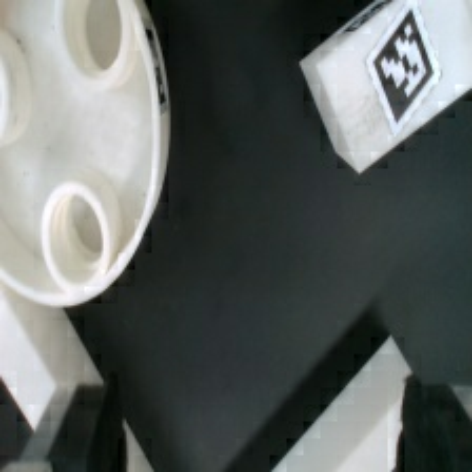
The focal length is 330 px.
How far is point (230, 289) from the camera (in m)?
0.201
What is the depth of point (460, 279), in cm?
20.6
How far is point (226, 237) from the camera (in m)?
0.195
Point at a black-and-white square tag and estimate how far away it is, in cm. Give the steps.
Position in the image: (403, 68)
Endpoints: (374, 79), (435, 57)
Size in the image = sqrt((435 - 374)**2 + (79 - 57)**2) = 65 px
True size ~ 2.8 cm
Depth = focal length * true size / size in the image = 330 * 2.8 / 65 = 14.2 cm
